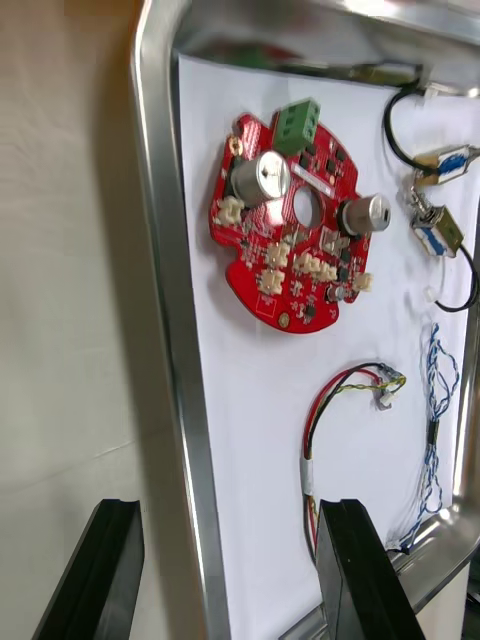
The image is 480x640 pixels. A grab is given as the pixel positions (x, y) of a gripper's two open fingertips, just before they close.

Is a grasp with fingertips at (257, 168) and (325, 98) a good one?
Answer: No

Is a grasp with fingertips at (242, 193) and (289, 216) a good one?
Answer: No

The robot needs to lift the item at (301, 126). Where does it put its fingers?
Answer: [[261, 112], [316, 143]]

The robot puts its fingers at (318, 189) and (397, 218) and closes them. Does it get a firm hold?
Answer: Yes

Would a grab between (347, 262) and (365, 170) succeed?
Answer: Yes

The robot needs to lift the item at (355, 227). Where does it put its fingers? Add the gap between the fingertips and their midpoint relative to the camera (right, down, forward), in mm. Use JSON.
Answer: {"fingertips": [[354, 258], [361, 173]], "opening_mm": 41, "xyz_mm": [63, -51, 196]}

